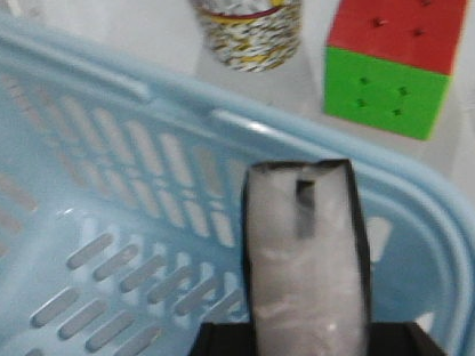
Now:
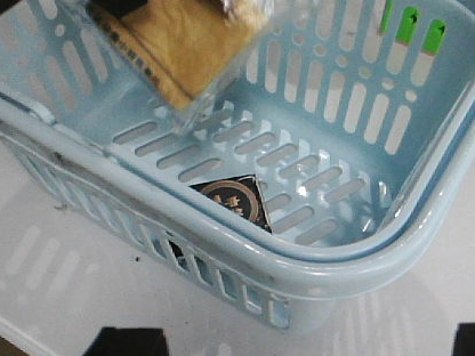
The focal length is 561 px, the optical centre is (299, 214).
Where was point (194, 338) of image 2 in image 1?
out of view
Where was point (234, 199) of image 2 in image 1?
out of view
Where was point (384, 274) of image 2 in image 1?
out of view
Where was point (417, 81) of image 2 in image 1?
hidden
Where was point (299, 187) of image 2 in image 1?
hidden
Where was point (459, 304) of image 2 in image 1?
out of view
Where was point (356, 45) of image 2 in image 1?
hidden
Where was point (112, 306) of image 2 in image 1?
out of view
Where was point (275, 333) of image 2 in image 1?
out of view
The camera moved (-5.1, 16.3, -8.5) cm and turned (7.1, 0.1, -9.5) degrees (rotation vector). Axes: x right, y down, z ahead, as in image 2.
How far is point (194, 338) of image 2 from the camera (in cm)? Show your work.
Same point in image 1: out of view, so can't triangulate
Depth by eye: about 39.7 cm
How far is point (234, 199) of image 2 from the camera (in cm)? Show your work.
Same point in image 1: out of view, so can't triangulate
Depth by eye: about 40.6 cm
